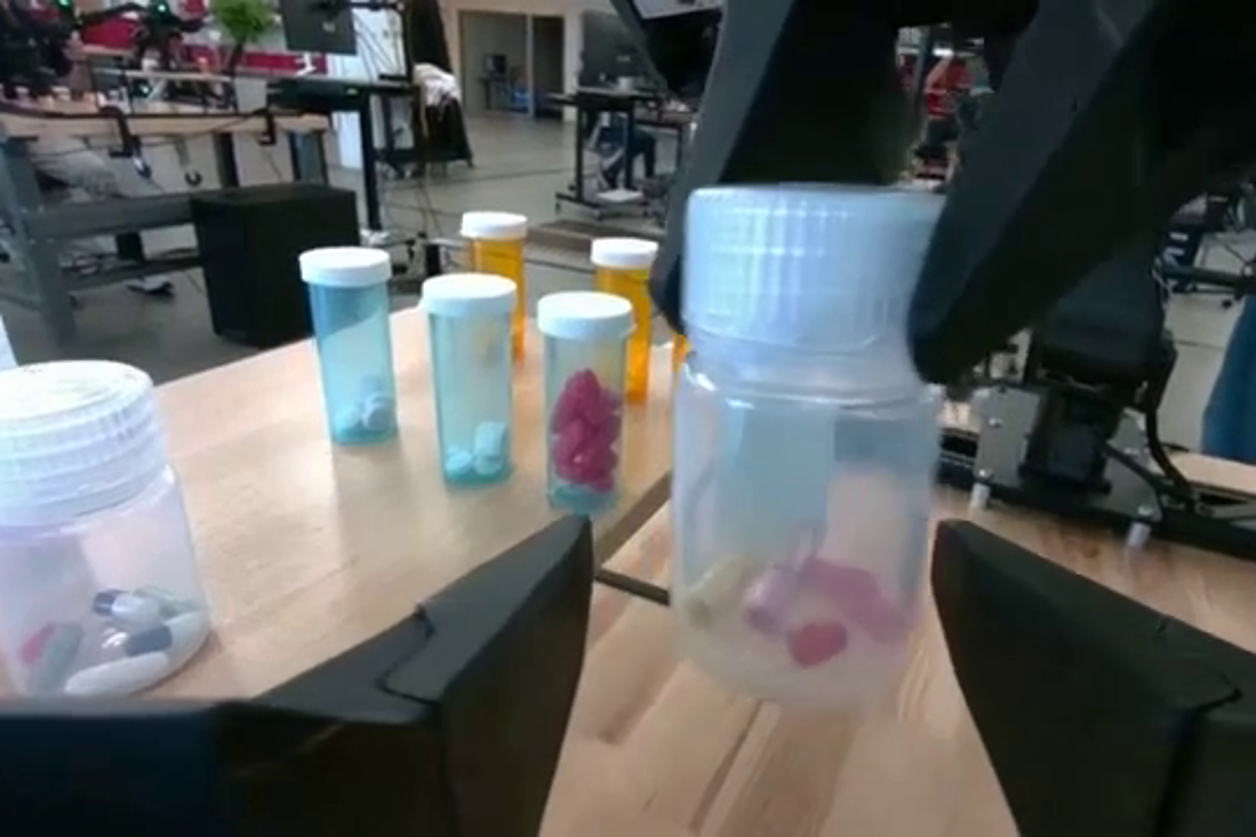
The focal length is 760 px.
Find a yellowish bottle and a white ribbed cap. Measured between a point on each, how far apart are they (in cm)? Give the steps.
Yellowish bottle: at (624, 256), depth: about 28.8 cm
White ribbed cap: at (61, 428), depth: about 14.2 cm
Gap across the image: about 11.2 cm
Depth gap = 28.8 - 14.2 = 14.6 cm
Distance = sqrt(gap across the image^2 + depth gap^2) = sqrt(11.2^2 + 14.6^2) = 18.4 cm
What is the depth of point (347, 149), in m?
3.882
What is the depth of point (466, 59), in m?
5.185
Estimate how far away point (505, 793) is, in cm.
7.1
